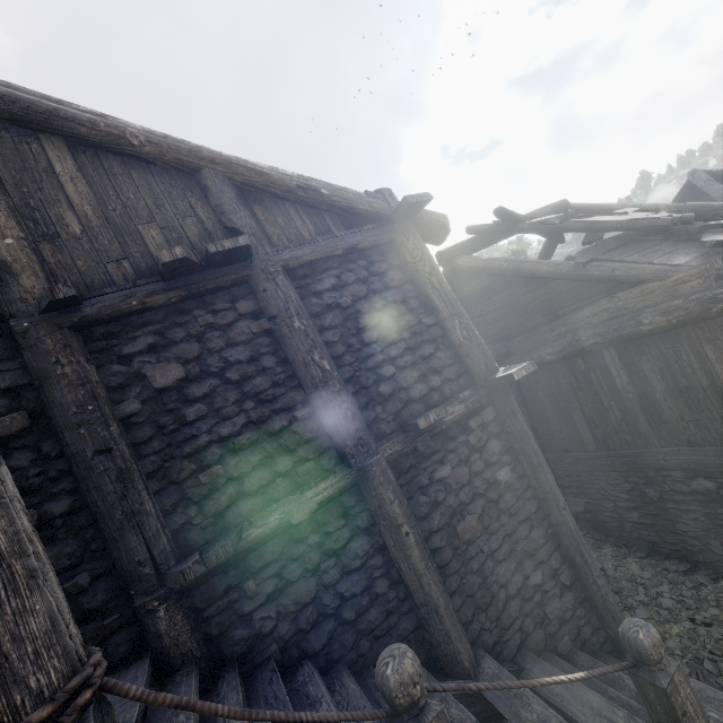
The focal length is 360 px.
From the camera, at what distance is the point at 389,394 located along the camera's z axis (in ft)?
16.1

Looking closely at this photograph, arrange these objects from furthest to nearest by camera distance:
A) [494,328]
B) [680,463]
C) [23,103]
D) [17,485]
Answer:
[494,328]
[680,463]
[23,103]
[17,485]

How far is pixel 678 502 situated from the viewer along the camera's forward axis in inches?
260

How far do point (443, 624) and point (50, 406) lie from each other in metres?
4.81

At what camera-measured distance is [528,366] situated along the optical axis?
5.12 metres

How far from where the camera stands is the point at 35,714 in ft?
4.67

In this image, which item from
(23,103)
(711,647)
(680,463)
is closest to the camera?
(23,103)

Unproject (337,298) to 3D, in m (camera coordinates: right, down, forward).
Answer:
(-0.34, -0.87, 5.04)

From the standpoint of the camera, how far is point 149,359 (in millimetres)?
3975

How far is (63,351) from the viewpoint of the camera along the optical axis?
3.58 meters

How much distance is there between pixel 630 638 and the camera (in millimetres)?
2881

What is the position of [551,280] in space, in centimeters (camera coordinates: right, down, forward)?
(397, -169, 754)

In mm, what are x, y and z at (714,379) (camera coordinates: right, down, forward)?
(5489, 272, 5621)

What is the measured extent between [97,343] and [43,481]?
54.8 inches

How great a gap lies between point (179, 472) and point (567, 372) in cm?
759

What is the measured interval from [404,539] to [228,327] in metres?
3.32

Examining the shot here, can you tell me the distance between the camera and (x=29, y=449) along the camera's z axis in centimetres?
338

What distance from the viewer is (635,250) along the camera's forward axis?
6.93 metres

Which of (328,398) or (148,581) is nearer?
(148,581)

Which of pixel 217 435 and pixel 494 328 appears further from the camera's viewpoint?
pixel 494 328

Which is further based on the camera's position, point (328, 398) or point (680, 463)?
point (680, 463)

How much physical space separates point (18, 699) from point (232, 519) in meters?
2.44

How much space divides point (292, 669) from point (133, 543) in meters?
2.05
